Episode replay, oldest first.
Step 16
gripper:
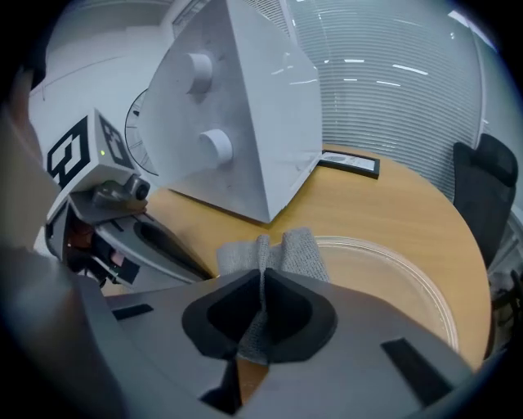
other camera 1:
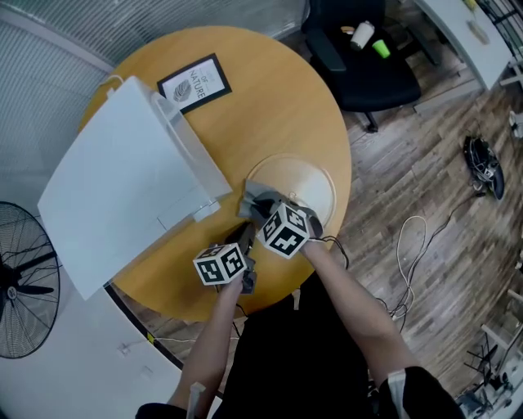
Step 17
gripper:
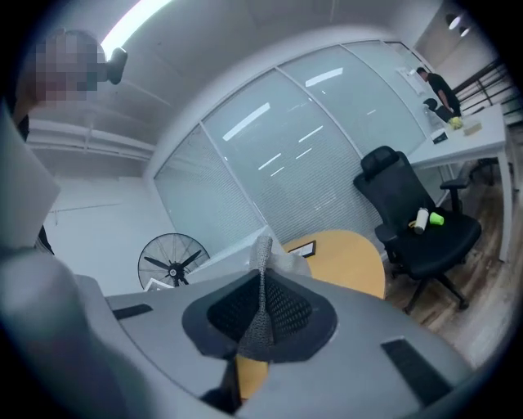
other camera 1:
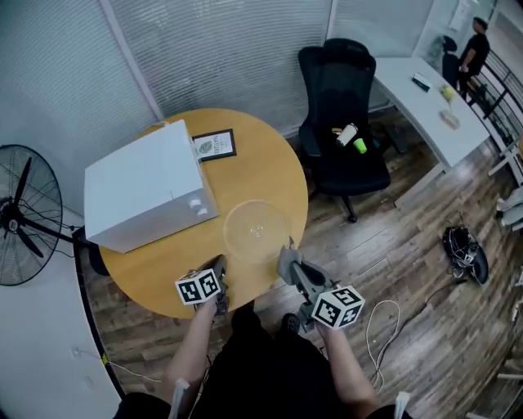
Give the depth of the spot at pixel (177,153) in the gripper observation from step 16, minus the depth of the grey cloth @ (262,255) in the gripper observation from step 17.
67 millimeters
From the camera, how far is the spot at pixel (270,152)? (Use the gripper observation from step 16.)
110 millimeters
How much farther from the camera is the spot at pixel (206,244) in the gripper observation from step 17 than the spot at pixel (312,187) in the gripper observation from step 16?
1094 millimeters
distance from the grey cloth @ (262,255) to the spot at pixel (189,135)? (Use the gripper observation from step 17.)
1721 millimeters
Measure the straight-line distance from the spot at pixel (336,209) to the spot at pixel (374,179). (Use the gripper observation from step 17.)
412 millimeters
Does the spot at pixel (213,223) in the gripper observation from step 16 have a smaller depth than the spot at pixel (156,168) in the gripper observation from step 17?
yes
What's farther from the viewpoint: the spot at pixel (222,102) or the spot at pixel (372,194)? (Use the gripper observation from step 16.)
the spot at pixel (372,194)
